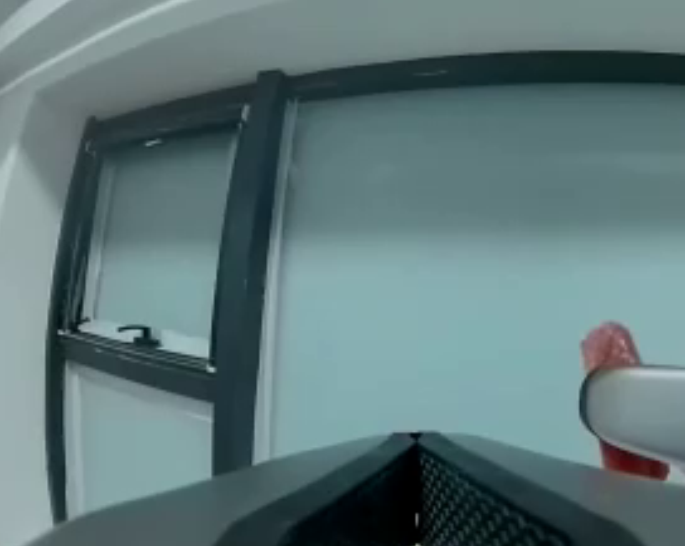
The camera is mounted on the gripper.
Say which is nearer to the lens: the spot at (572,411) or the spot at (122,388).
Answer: the spot at (572,411)
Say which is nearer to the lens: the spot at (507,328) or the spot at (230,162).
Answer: the spot at (507,328)
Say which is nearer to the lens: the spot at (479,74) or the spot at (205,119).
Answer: the spot at (479,74)
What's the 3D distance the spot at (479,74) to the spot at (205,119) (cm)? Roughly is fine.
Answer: 84 centimetres
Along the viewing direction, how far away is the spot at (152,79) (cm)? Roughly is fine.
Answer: 114 centimetres
